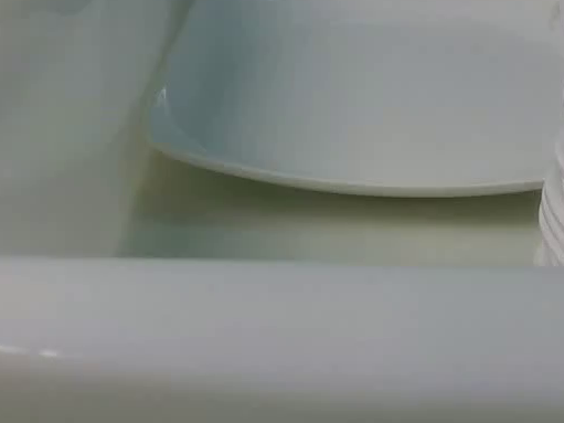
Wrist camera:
Q: From the camera, how far is pixel (238, 57)?
A: It's roughly 517 millimetres from the lens.
Q: What's the front-to-back distance from pixel (372, 380) to pixel (504, 130), relative to the camera?
A: Close to 319 millimetres.
Q: how far pixel (490, 99) from pixel (108, 38)
A: I'd say 188 millimetres.
Q: Using depth, how far is pixel (208, 161) from pixel (372, 380)?
A: About 277 millimetres.
Q: Pixel (181, 249) — depth?
A: That's 404 millimetres.
Q: How far back from the lens is pixel (490, 99)?
A: About 481 millimetres from the camera.
